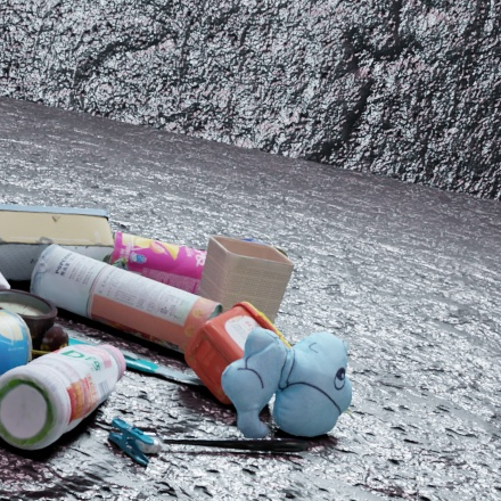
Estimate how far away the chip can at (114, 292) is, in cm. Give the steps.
Edges: (34, 266), (199, 326)
Real span parallel to the image plane ≈ 20.2 cm
Span in the image = √((199 - 34)² + (326 - 266)²) = 176 px
Focal length ≈ 1040 px
Distance from the camera = focal length × real span / span in the image = 1040 × 20.2 / 176 = 119.4 cm
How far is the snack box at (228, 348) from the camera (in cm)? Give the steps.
Edges: (254, 306), (202, 383)
Real span parallel to the image plane ≈ 9.5 cm
Span in the image = √((254 - 202)² + (383 - 306)²) = 93 px
Distance from the camera = focal length × real span / span in the image = 1040 × 9.5 / 93 = 106.2 cm
